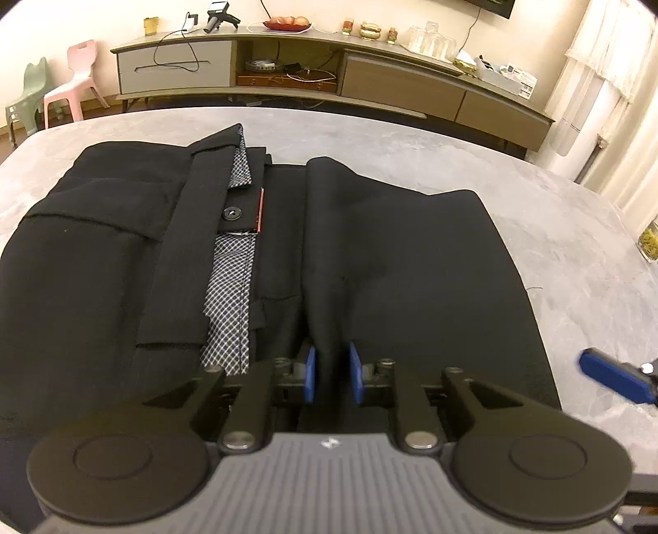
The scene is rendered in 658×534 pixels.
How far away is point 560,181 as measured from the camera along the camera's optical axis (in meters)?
0.427

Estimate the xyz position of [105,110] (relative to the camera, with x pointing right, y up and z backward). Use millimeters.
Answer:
(-1450, 1095, -1337)

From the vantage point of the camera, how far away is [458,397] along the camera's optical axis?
0.259 feet

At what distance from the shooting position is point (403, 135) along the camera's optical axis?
1.222ft

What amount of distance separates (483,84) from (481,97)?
142mm

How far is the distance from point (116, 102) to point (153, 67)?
0.615 m

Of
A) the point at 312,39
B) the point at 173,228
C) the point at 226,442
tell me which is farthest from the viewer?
the point at 312,39

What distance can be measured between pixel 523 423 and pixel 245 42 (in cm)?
164.0

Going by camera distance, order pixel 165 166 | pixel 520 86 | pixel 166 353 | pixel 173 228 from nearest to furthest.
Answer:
pixel 166 353, pixel 173 228, pixel 165 166, pixel 520 86

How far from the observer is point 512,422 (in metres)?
0.061

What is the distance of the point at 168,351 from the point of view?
13.9 cm

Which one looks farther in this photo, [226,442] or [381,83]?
[381,83]

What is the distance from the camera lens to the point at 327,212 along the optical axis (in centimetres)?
19.8

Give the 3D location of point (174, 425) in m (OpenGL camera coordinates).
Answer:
(-0.038, -0.035, -0.061)

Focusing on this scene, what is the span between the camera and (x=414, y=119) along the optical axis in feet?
4.570

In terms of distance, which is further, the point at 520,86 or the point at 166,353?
the point at 520,86

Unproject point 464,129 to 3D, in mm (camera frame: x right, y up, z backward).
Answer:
(731, 828, -1418)

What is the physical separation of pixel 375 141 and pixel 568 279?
27.5 cm

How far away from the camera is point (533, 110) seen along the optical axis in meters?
1.245

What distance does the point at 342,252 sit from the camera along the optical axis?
7.37 inches

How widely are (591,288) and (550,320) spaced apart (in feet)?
0.384

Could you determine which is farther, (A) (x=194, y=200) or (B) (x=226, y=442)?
(A) (x=194, y=200)

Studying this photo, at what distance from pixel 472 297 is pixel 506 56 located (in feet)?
6.744
